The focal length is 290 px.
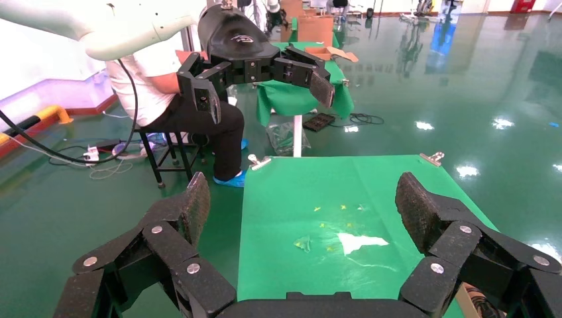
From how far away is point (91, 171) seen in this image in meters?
1.930

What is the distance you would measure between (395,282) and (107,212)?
5.264 ft

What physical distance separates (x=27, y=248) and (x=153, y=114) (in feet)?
3.287

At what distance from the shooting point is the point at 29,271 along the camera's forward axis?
1.311m

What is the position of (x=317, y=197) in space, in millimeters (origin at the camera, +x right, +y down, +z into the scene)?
(89, 92, 753)

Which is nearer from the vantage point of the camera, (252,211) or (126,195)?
(252,211)

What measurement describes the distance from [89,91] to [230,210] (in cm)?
183.1

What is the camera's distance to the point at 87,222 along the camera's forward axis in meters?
1.551

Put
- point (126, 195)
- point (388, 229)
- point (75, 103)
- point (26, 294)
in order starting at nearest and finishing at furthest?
1. point (388, 229)
2. point (26, 294)
3. point (126, 195)
4. point (75, 103)

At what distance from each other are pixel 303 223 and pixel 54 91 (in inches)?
109.90

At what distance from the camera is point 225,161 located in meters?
1.590

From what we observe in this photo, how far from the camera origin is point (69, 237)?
4.833 feet

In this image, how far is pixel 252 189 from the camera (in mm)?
784

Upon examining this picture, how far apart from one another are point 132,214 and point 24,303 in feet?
1.817

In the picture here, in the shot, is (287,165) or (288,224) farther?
(287,165)

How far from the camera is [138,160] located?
6.635ft

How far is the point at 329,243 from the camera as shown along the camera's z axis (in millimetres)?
631

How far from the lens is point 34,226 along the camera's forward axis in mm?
1534

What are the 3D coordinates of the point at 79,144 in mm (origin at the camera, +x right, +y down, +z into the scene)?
(-1533, -138, 2163)

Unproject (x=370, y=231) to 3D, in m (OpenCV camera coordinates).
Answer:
(0.198, 0.157, 0.656)

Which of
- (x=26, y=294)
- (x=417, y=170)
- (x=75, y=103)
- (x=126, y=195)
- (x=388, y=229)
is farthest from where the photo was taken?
(x=75, y=103)

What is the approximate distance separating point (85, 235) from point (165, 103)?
886mm
